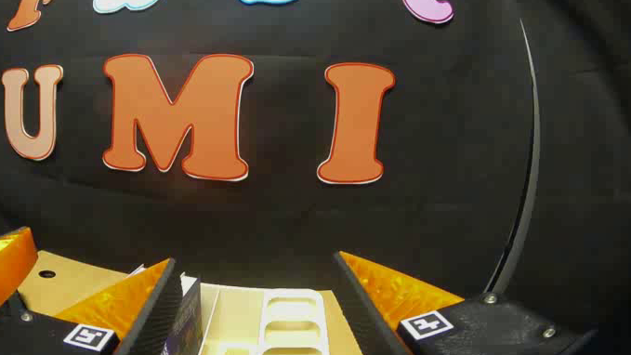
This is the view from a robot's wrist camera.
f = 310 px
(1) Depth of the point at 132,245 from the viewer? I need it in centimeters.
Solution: 67.9 centimeters.
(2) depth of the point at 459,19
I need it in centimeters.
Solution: 63.8 centimeters.
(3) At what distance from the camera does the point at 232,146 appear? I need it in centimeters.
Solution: 62.0 centimeters.
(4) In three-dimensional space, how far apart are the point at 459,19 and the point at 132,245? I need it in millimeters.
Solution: 1121 millimeters.
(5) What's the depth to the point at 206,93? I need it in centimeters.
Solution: 57.9 centimeters.
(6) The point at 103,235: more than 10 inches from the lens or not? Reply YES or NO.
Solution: YES.
